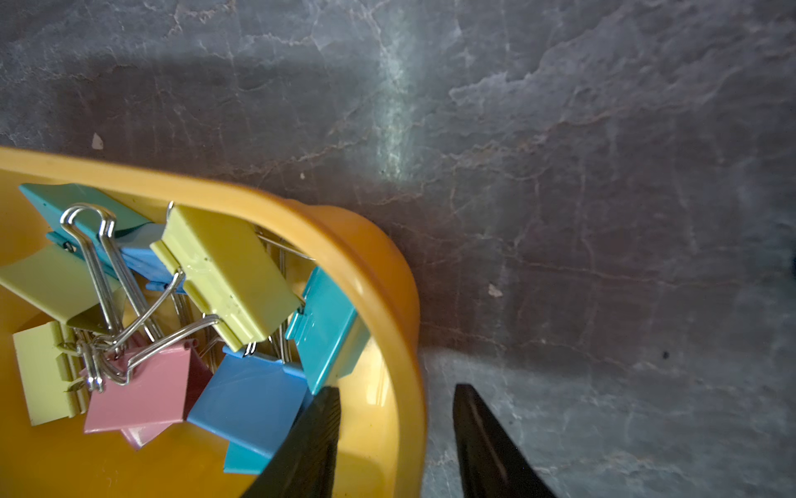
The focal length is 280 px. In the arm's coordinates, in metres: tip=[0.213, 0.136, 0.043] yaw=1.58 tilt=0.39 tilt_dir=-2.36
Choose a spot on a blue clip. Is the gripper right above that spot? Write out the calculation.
Blue clip: at (247, 407)
Spot straight below the gripper: (415, 349)
Offset right in the image: about -0.065 m
Offset up in the image: about -0.018 m
Image right, in the arm's axes = (cos(yaw), sin(yaw)) = (cos(1.58), sin(1.58)) = (-0.009, 1.000)
Image up, in the arm's axes = (-sin(yaw), cos(yaw)) = (-1.000, -0.009)
Move = offset right * image right + offset up * image up = -0.065 * (-0.009, 1.000) + (-0.018) * (-1.000, -0.009) = (0.019, -0.065) m
Goal = tip + move = (0.213, 0.136) + (0.019, -0.065) = (0.232, 0.071) m
Length of the move = sqrt(0.019^2 + (-0.065)^2) = 0.068 m
Lined up (within 0.02 m)? 0.068 >= 0.02, so no
